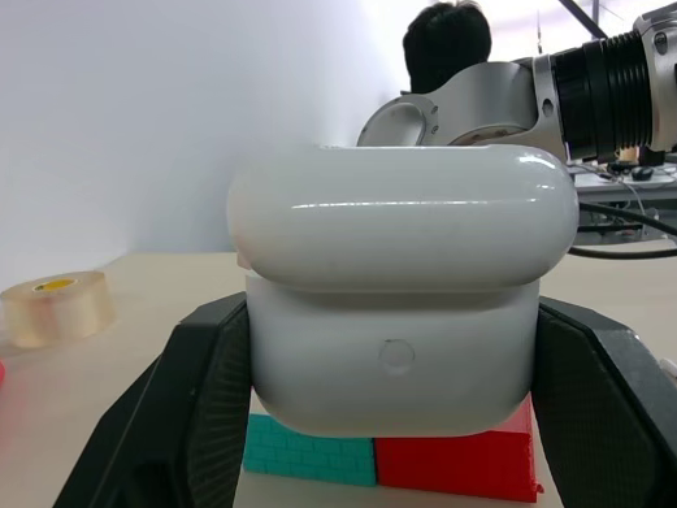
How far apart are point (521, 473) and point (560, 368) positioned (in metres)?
0.17

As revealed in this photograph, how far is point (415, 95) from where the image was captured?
12.12 inches

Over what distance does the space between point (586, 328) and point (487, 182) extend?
2.6 cm

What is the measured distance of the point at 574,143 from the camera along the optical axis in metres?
0.26

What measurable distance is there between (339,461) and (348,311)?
19.4 centimetres

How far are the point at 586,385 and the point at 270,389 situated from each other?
0.05 meters

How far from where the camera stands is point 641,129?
247mm

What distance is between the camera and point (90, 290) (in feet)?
1.72

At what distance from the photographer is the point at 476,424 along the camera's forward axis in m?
0.08

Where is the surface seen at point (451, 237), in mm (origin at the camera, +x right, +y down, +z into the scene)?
(16, -2, 73)

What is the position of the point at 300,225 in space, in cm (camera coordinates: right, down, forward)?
(-0.6, -0.4, 7.5)

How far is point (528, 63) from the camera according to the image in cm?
26.8

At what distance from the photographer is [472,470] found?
0.23 meters

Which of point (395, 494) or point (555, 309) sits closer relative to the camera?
point (555, 309)

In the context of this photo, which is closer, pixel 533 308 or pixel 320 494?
pixel 533 308

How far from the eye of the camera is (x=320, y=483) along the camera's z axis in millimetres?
258

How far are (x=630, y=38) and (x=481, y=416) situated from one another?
0.24 meters

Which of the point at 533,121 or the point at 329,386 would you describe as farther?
the point at 533,121

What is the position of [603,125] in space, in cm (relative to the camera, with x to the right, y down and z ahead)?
(13.0, -6.4, 24.9)

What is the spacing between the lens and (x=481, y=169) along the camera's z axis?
0.251ft

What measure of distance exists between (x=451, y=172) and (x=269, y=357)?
42 millimetres
